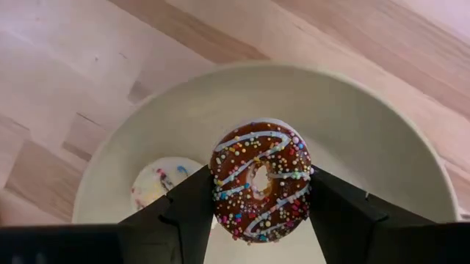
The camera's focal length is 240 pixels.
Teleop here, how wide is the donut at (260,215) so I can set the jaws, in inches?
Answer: The width of the donut at (260,215) is 1.4 in.
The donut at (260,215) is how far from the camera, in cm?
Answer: The donut at (260,215) lies at roughly 8.8 cm from the camera.
